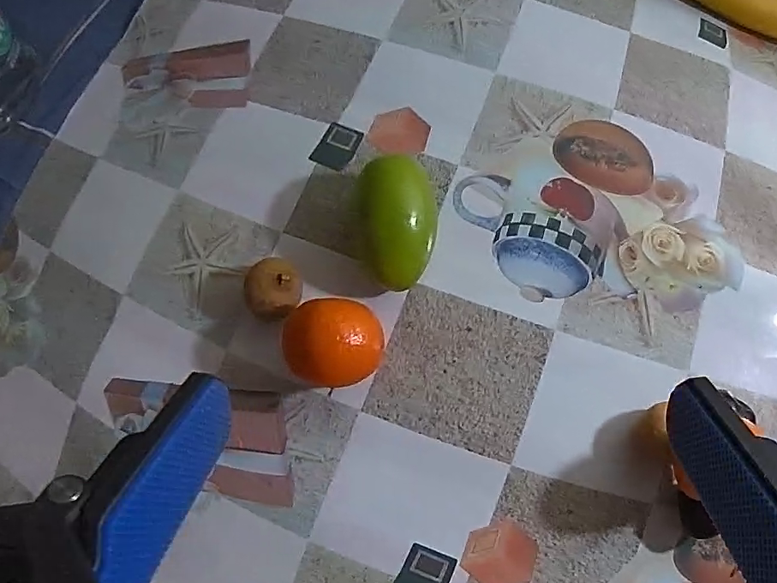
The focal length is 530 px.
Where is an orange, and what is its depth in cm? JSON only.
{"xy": [332, 337], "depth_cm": 18.3}
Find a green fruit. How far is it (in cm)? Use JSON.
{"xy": [394, 189], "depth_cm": 20.9}
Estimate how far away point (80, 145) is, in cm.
25.8
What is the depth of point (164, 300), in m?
0.22
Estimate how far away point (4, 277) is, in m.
0.22
